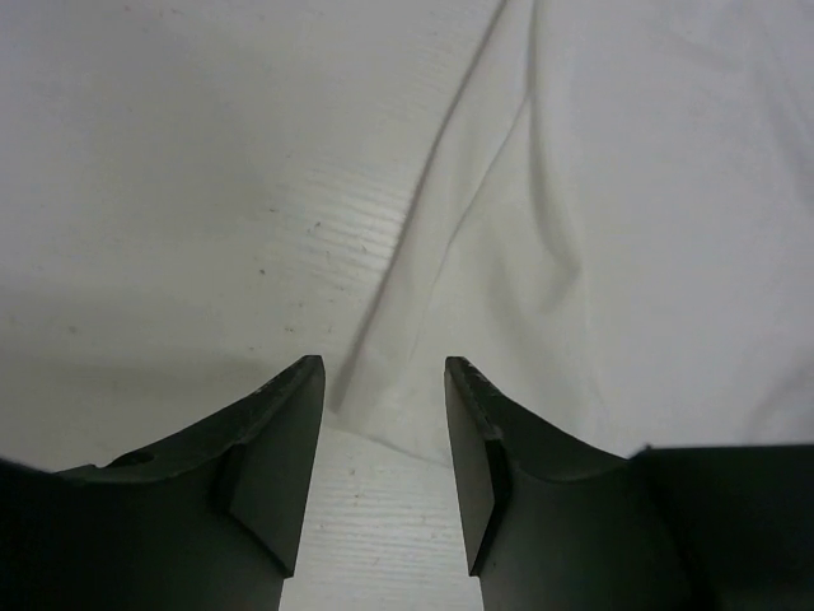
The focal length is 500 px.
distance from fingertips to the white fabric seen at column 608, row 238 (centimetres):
15
